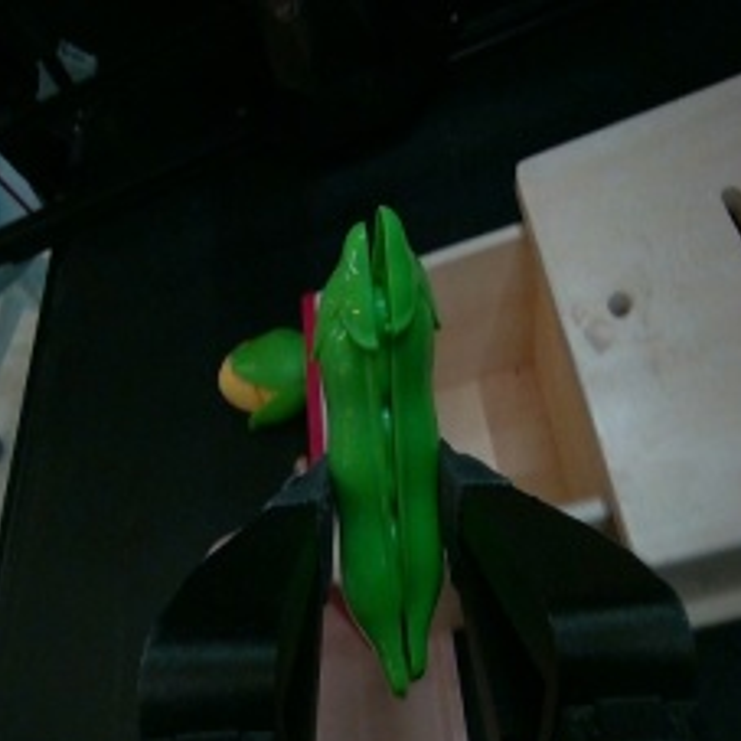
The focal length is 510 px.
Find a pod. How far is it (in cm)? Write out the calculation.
Position in the image: (377, 429)
Endpoints: (329, 451), (440, 449)
Size in the image = sqrt((440 - 329)^2 + (451 - 449)^2) = 111 px
Actual size: about 2.7 cm
Depth = focal length * actual size / size in the image = 510 * 2.7 / 111 = 12.4 cm
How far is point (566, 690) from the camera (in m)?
0.071
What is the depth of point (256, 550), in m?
0.095
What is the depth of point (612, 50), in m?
0.421
